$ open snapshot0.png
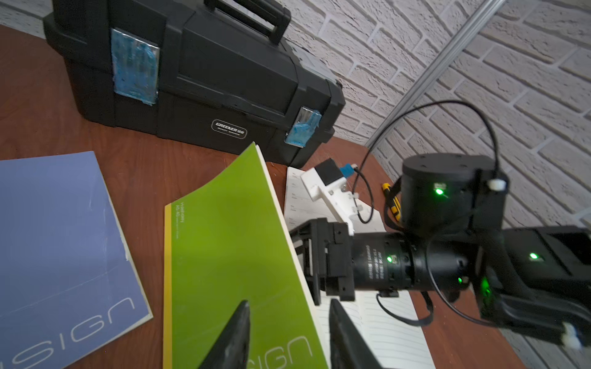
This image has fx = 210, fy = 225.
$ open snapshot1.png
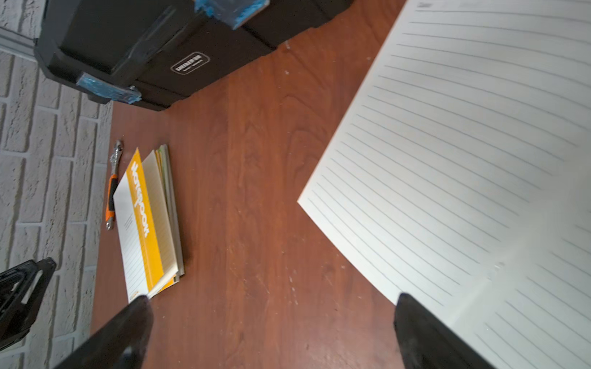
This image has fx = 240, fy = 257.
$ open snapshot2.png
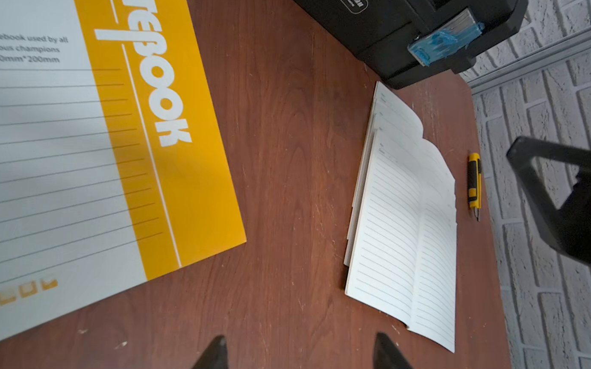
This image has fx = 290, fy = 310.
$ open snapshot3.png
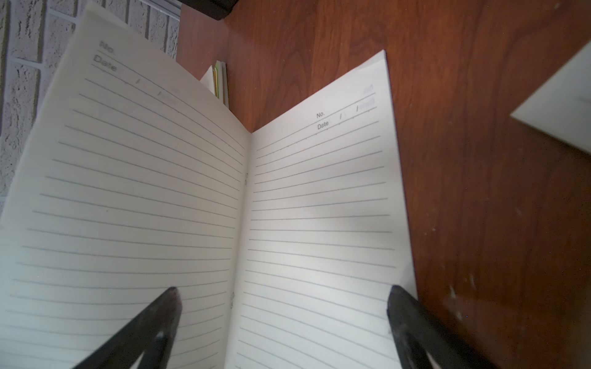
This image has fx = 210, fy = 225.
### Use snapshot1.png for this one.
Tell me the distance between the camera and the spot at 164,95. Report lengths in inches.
Somewhere near 14.3 in.

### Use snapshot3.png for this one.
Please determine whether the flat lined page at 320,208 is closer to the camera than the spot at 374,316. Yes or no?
no

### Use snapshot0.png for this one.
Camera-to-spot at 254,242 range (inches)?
Its depth is about 6.6 in.

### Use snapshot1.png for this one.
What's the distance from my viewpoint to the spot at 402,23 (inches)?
It's 7.5 in away.

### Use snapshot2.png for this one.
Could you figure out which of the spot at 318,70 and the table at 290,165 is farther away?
The spot at 318,70 is deeper.

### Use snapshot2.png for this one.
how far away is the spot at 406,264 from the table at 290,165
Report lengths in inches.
They're about 8.2 in apart.

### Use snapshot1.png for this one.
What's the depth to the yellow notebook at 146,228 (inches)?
14.4 in from the camera.

